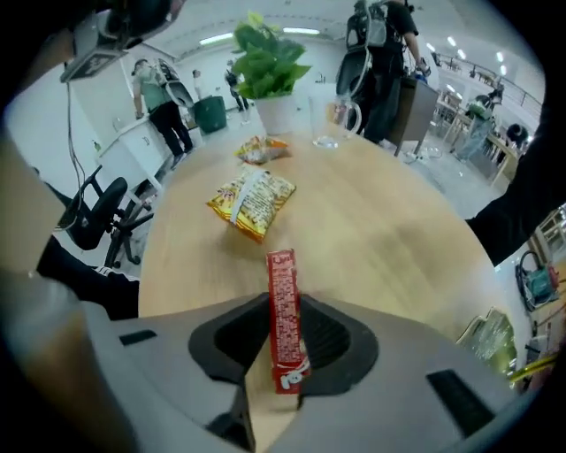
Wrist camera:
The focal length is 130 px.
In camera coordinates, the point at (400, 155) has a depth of 1.025m.
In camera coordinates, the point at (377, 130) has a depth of 0.876m.
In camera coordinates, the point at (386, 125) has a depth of 0.810m.
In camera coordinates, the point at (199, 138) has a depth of 1.859m.
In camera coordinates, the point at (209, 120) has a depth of 1.968m.
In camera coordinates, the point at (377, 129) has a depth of 0.872m.
